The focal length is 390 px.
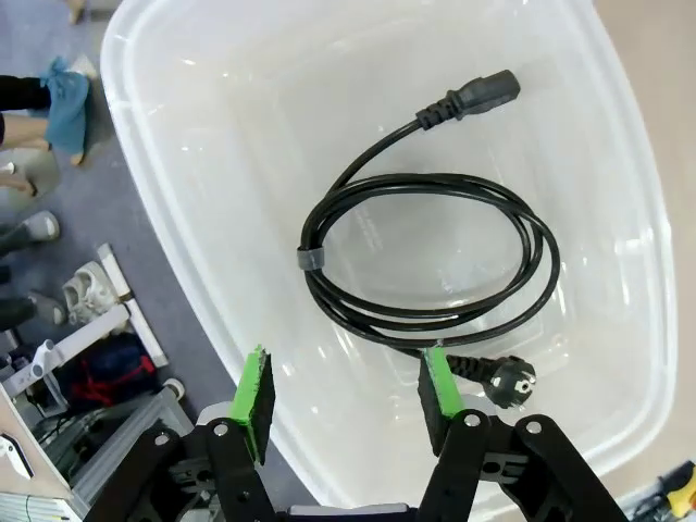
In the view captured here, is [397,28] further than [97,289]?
No

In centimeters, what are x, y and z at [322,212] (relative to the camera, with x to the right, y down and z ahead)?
(-1.4, -3.4, 23.8)

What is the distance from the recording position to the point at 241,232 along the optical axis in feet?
0.712

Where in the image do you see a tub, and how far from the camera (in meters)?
(164, 131), 0.167 meters

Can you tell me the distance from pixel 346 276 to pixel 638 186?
195 millimetres

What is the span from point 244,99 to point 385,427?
25.5 centimetres

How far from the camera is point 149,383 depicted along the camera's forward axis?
1378 mm

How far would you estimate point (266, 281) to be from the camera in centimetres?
22.8

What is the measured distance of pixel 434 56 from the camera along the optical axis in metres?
0.228

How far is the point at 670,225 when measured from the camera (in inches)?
9.37

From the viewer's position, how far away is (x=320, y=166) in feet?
0.847

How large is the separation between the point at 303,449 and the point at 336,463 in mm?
35

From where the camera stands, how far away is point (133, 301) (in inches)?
51.54

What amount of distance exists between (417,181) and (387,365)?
143mm

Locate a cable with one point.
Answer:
[312,260]

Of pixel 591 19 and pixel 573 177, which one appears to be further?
pixel 573 177

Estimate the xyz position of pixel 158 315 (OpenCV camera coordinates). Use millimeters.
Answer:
(-700, 175, 1347)

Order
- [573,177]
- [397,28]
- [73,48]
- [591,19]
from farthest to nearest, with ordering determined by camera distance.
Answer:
[73,48] → [397,28] → [573,177] → [591,19]

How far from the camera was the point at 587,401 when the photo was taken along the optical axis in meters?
0.213
